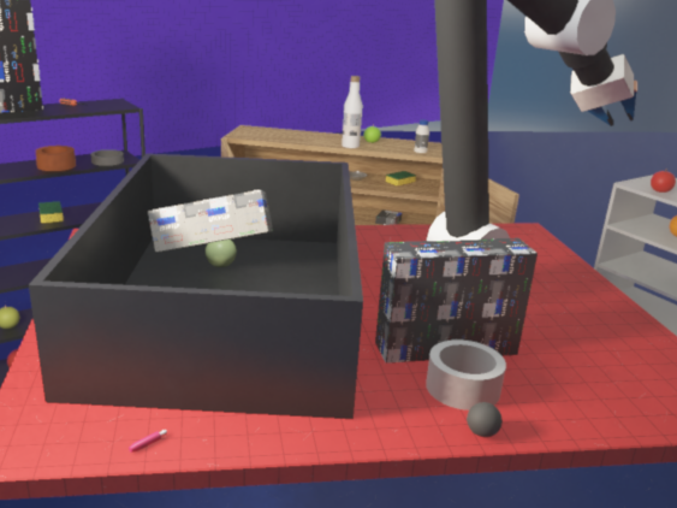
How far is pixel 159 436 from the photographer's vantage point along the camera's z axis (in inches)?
32.06

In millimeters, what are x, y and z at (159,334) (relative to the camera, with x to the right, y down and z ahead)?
(-219, 98, 832)

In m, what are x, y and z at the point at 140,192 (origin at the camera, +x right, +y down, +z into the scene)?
(-0.369, -0.115, 1.270)

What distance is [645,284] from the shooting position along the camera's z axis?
215.5cm

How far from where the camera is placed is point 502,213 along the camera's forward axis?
2047 millimetres

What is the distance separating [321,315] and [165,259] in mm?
568

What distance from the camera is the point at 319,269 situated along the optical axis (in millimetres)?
1301

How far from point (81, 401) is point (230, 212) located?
17.08 inches

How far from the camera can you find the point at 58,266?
86.6 cm

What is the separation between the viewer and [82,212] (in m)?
2.149

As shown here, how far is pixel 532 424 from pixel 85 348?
575 millimetres

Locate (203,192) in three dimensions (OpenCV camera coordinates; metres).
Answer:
(-0.270, -0.124, 1.376)

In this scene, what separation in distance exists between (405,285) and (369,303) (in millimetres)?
225

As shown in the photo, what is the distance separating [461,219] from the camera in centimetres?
111.0

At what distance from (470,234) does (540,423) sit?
0.329m

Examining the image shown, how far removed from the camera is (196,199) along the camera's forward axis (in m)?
1.381

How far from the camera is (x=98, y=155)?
6.924 ft

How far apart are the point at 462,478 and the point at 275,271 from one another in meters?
0.954
